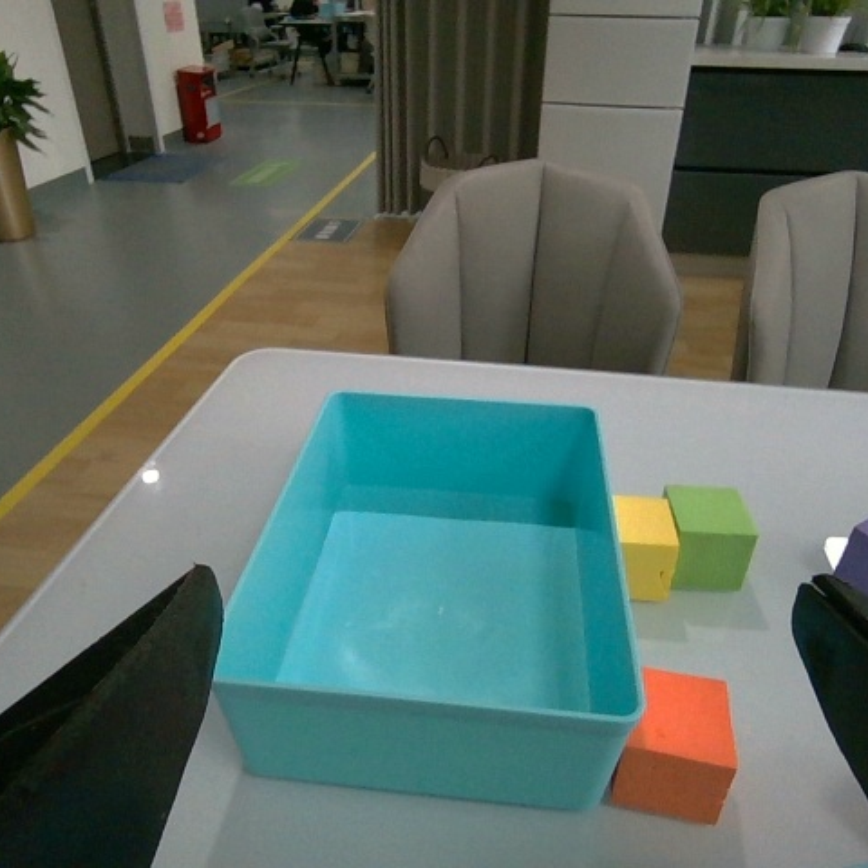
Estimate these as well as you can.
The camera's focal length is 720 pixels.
Under 50 centimetres from my fingertips to the block seen at (680, 760)?
A: No B: Yes
Answer: B: Yes
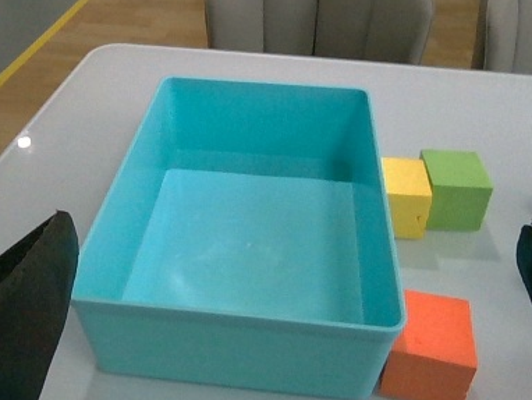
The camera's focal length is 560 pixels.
Under 50 centimetres from my fingertips to the block seen at (431, 364)?
A: Yes B: No
Answer: A: Yes
